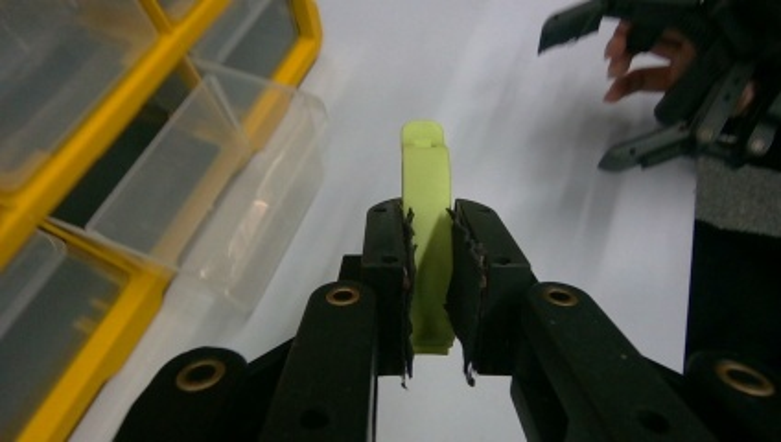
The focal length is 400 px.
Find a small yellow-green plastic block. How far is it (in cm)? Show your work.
Position in the image: (424, 150)
Endpoints: (425, 122), (428, 352)
Size in the image = √((428 − 425)² + (352 − 122)²) = 230 px
Real size ≈ 5.8 cm
Depth = focal length × real size ÷ size in the image = 400 × 5.8 ÷ 230 = 10.1 cm
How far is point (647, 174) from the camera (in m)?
0.316
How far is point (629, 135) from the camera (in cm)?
33.1
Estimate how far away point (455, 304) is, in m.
0.089
